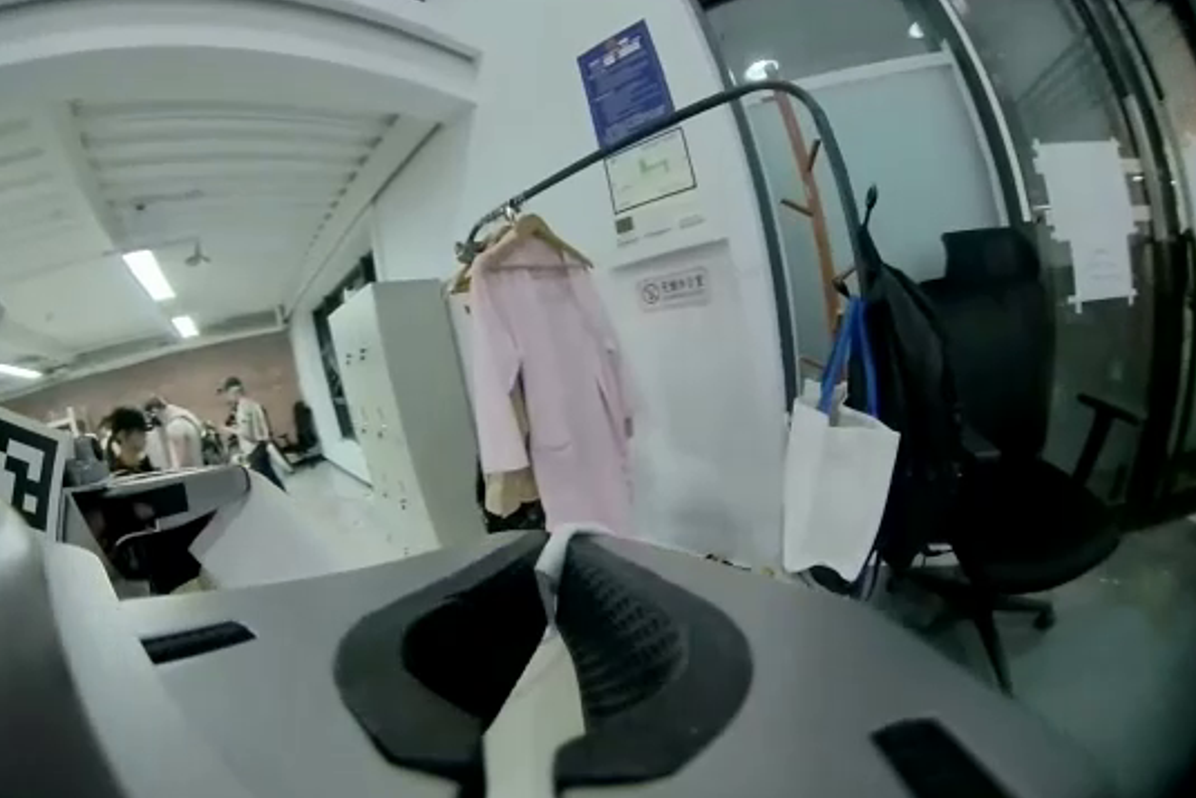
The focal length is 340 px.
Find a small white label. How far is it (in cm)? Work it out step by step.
Location: (671, 289)
Endpoints: (637, 294), (710, 284)
Apparent size = √((710 − 637)² + (294 − 284)²) = 74 px
Actual size ≈ 25.2 cm
Distance from the camera = focal length × actual size / apparent size = 340 × 25.2 / 74 = 115.8 cm
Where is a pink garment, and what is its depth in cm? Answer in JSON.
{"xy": [542, 329], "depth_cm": 84.5}
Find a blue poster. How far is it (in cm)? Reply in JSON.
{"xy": [622, 74], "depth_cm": 96.7}
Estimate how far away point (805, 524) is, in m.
0.460
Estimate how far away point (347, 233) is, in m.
2.623
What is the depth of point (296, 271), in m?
3.687
